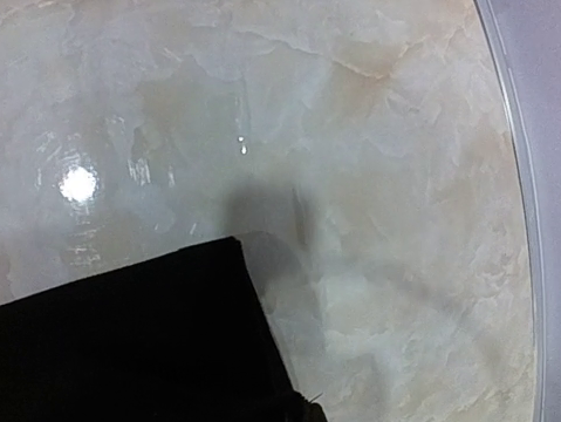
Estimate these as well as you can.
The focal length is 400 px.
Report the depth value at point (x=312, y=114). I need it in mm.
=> 169 mm
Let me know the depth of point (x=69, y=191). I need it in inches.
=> 5.6 in
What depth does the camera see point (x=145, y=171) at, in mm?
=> 150 mm
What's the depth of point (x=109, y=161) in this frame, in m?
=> 0.146 m
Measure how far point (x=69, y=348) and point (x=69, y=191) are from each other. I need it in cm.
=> 6.0 cm
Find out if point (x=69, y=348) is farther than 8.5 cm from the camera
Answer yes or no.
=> Yes
